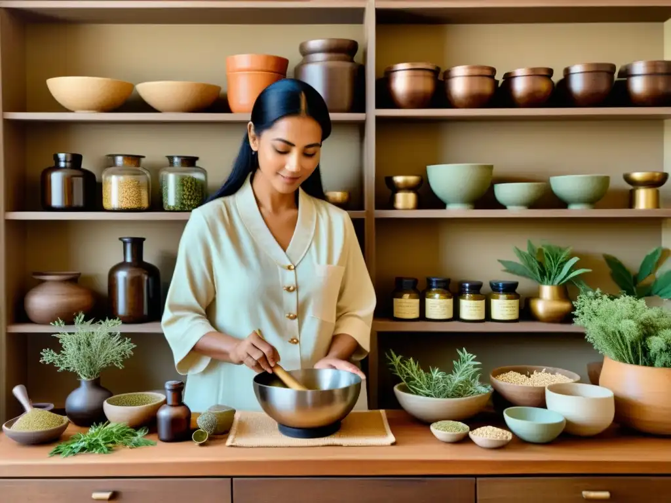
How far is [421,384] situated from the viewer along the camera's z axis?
5.87ft

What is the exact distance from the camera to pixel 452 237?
273cm

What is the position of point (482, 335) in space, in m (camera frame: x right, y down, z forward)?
(0.64, 0.36, 2.75)

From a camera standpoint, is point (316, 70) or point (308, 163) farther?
point (316, 70)

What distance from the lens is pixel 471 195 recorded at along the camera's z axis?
245 cm

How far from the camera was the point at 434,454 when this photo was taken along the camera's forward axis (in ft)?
5.09

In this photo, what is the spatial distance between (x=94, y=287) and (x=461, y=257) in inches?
62.2

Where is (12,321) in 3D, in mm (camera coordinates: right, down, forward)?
(-1257, 271, 2467)

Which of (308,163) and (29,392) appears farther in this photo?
(29,392)

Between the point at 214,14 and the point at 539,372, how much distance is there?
1.80 m

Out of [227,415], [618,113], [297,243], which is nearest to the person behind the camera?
[227,415]

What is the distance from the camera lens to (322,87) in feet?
7.83

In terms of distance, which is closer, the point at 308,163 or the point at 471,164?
the point at 308,163

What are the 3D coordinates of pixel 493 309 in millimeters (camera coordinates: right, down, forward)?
(612, 225, 2465)

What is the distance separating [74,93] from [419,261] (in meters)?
1.52

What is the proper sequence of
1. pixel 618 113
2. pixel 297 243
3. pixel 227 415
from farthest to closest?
pixel 618 113 > pixel 297 243 > pixel 227 415

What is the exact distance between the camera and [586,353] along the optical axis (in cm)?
276

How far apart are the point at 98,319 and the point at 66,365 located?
840mm

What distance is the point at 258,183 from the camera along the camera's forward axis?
207cm

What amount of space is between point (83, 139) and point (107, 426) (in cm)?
146

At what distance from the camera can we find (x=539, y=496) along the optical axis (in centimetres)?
154

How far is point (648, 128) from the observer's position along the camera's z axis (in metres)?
2.69

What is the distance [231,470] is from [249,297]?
605 mm
